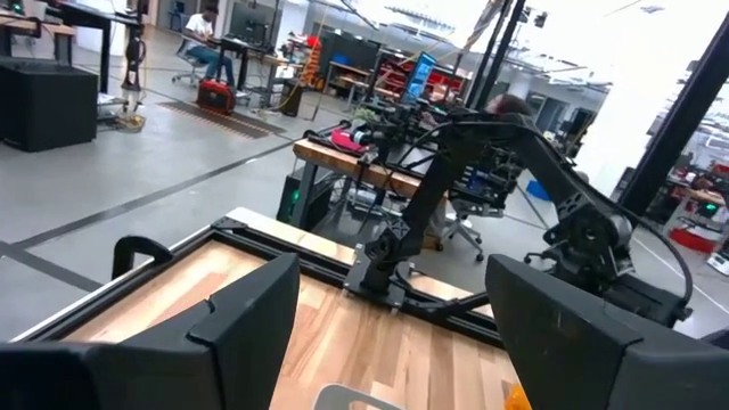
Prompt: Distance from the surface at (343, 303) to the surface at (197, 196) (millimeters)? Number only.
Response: 2476

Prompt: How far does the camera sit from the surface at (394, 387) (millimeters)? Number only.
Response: 578

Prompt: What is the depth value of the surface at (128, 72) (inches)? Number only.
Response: 163.1

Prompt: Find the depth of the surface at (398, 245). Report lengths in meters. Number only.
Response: 0.721

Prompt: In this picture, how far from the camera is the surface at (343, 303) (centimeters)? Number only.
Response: 73.7

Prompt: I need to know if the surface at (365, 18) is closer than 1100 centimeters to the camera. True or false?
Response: true

